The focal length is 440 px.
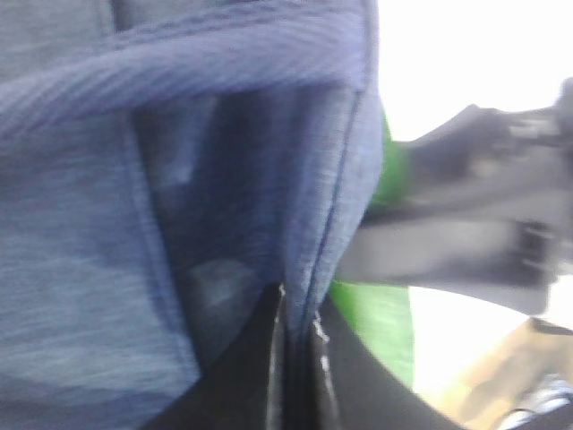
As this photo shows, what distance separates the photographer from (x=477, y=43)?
362mm

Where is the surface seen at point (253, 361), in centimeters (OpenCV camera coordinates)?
(-0.6, 2.9, 8.0)

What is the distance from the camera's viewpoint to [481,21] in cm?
36.2

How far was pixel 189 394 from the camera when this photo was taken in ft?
0.22

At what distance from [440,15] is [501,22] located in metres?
0.07

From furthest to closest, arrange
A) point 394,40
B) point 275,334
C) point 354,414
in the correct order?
point 394,40, point 275,334, point 354,414

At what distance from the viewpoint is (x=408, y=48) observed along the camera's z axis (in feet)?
1.09

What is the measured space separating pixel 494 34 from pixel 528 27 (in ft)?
0.13

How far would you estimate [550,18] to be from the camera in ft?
1.28

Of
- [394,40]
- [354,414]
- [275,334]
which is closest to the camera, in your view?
[354,414]

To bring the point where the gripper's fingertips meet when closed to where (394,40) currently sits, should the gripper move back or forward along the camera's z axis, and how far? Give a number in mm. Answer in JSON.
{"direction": "forward", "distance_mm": 205}

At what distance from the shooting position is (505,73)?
380 mm

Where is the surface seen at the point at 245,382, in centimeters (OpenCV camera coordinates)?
(-0.7, 3.0, 7.3)

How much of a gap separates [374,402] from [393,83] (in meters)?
0.30

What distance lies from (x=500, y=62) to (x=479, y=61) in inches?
1.00

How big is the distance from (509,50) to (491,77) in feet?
0.10

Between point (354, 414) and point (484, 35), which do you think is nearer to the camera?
point (354, 414)

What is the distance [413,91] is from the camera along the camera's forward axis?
34.0 cm

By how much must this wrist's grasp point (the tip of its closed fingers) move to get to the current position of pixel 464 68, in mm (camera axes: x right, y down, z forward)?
(141, -143, 240)

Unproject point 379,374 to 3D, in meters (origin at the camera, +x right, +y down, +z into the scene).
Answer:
(0.016, 0.030, 0.076)

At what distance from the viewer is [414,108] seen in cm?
34.1

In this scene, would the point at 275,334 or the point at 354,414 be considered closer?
the point at 354,414

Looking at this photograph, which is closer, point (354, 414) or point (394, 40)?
point (354, 414)

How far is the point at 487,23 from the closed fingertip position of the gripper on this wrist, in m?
0.34

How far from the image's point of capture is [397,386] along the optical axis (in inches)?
2.86

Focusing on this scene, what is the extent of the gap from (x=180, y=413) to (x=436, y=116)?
33.1 centimetres
